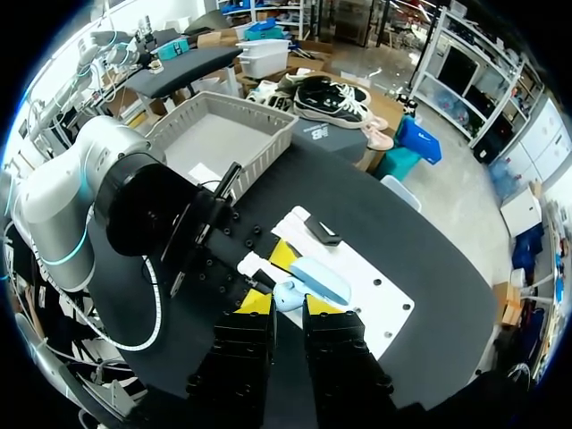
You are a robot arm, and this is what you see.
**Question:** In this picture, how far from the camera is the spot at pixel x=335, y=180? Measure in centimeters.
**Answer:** 38.1 centimeters

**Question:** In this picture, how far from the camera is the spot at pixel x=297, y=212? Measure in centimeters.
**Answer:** 34.3 centimeters

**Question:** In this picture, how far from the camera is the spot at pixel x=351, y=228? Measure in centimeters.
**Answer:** 34.0 centimeters

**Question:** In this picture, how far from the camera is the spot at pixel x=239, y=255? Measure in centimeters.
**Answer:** 31.0 centimeters

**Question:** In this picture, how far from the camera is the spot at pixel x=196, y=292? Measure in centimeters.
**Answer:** 29.3 centimeters

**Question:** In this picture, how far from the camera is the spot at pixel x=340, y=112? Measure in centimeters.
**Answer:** 55.8 centimeters

